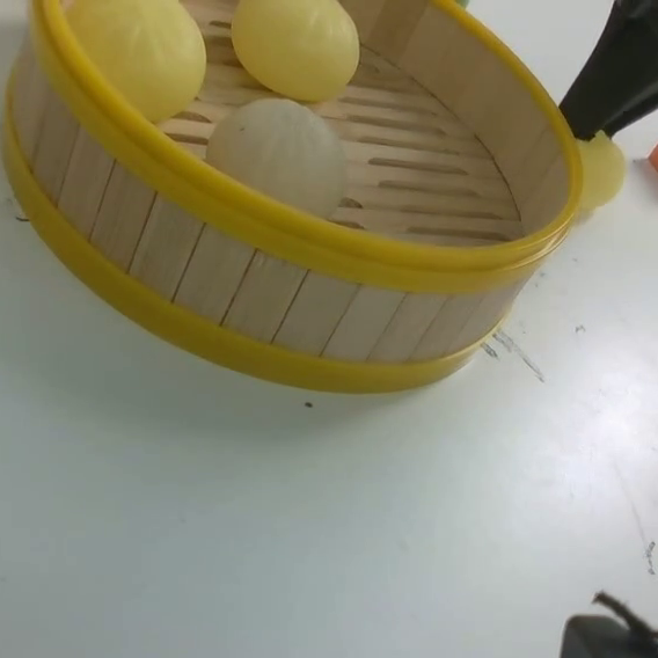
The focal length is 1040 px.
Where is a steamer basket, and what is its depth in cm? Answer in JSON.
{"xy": [352, 302], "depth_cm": 35.0}
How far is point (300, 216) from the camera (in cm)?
32.9
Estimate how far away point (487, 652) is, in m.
0.331
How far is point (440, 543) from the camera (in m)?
0.354
